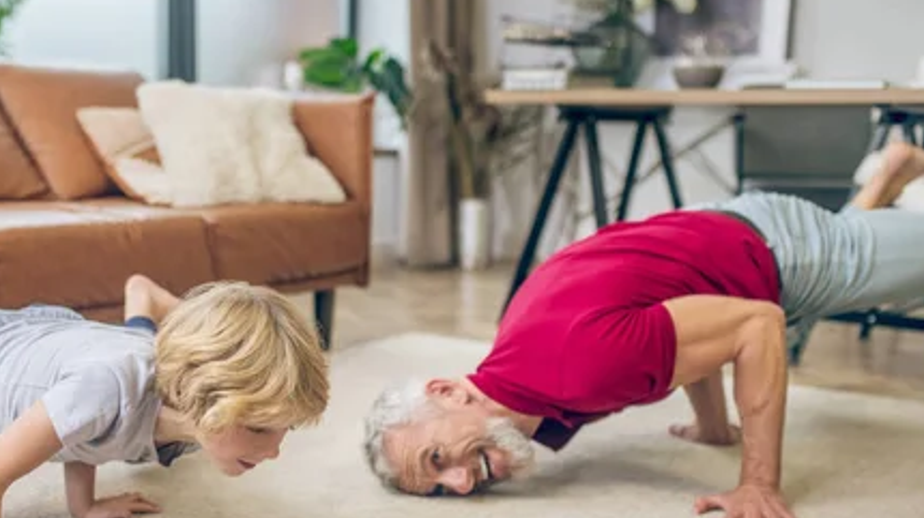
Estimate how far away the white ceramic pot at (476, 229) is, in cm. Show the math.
Edge pixels: (474, 197), (474, 270)
Actual span ~ 34.6 cm
Span in pixels = 270 - 197 = 73 px
Focal length ~ 1070 px
Distance = focal length * actual span / span in pixels = 1070 * 34.6 / 73 = 507.2 cm
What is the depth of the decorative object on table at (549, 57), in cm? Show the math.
Edge pixels: (502, 43), (598, 43)
Actual span ~ 37.4 cm
Span in pixels = 598 - 502 = 96 px
Distance = focal length * actual span / span in pixels = 1070 * 37.4 / 96 = 416.9 cm
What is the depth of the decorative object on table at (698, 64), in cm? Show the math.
Edge pixels: (698, 32), (698, 88)
Actual span ~ 20.3 cm
Span in pixels = 88 - 32 = 56 px
Distance = focal length * actual span / span in pixels = 1070 * 20.3 / 56 = 387.9 cm
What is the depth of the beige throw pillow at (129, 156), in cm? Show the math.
Edge pixels: (103, 107), (157, 205)
Actual span ~ 33.1 cm
Span in pixels = sqrt((157 - 103)**2 + (205 - 107)**2) = 112 px
Distance = focal length * actual span / span in pixels = 1070 * 33.1 / 112 = 316.2 cm
